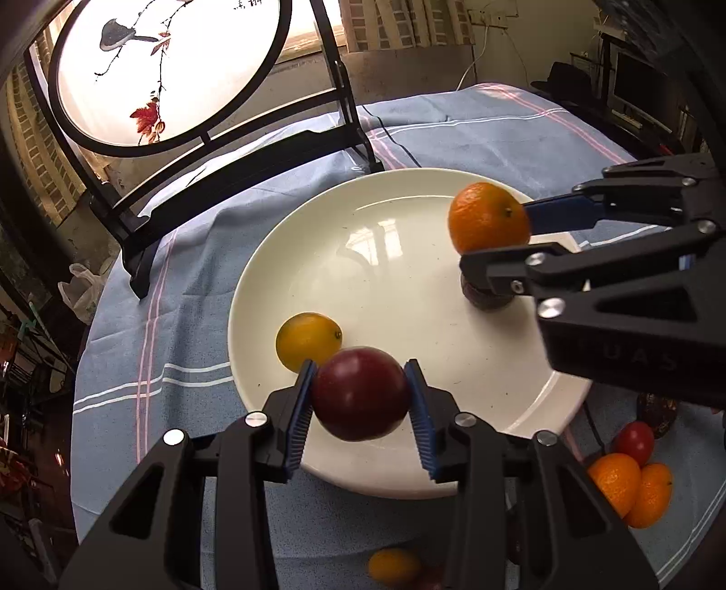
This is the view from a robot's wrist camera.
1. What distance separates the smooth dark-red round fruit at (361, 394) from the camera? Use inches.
Approx. 3.5 inches
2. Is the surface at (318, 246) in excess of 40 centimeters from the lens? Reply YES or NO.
NO
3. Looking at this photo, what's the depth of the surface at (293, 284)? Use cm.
Approx. 21.8 centimeters
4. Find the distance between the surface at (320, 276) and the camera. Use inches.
Approx. 8.8 inches
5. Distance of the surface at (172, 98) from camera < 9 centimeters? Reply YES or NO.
NO
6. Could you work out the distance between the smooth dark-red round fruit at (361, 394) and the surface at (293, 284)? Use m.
Approx. 0.145 meters
